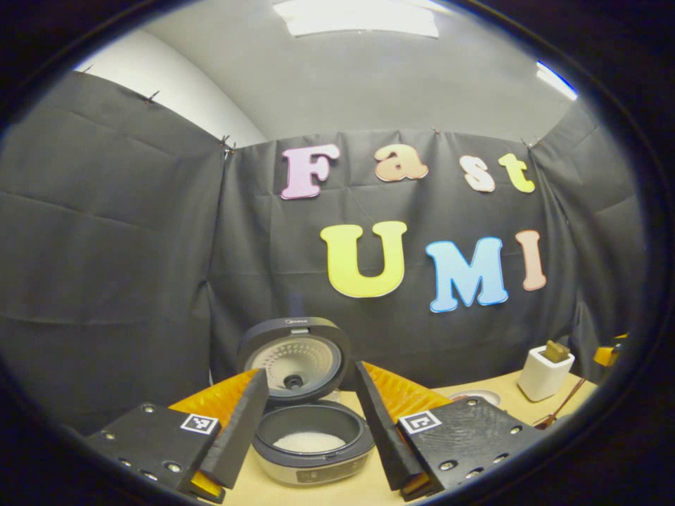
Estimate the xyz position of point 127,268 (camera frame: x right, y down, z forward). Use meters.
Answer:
(-0.743, 0.062, 0.540)

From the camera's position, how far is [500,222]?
0.86m

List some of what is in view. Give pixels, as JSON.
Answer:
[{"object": "round grey rice cooker", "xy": [312, 445]}, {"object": "white square chopstick holder", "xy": [545, 374]}, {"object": "light wooden table", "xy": [496, 389]}]

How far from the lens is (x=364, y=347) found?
2.710 ft

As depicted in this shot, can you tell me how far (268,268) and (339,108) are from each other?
2.49 meters

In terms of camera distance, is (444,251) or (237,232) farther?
(237,232)

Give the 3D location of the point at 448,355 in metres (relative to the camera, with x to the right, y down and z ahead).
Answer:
(0.475, 0.472, 0.765)

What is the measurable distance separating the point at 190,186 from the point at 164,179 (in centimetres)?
16.7

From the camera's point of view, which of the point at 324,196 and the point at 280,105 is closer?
the point at 324,196

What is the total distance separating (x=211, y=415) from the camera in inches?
2.80

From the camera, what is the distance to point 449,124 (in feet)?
6.73

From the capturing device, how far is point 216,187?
107.9cm

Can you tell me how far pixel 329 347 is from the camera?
0.44 metres

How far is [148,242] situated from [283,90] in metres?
2.67

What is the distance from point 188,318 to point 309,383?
2.146 ft

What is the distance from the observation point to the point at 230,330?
88.8 cm

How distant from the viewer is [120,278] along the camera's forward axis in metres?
0.50

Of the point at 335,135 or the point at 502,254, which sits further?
the point at 335,135
